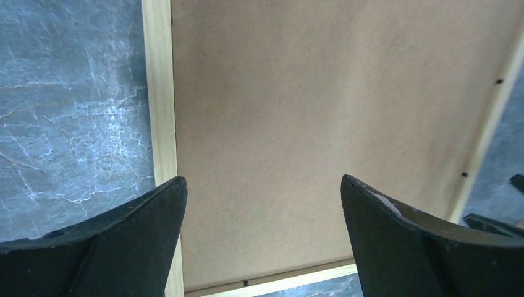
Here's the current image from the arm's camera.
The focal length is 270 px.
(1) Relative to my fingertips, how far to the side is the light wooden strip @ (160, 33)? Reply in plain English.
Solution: Laterally, the light wooden strip @ (160, 33) lies away from the gripper tips by 5.9 cm left.
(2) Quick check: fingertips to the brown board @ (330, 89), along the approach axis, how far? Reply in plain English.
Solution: The along-axis distance from the fingertips to the brown board works out to 9.1 cm.
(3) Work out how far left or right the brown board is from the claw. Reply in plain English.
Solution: The left/right displacement of the brown board relative to the tool tip is 5.4 cm right.
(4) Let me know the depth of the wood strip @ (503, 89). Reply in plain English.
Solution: The range from the camera to the wood strip @ (503, 89) is 27.4 cm.
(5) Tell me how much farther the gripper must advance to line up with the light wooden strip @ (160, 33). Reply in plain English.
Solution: The approach-axis offset between the TCP and the light wooden strip @ (160, 33) is 7.1 cm.
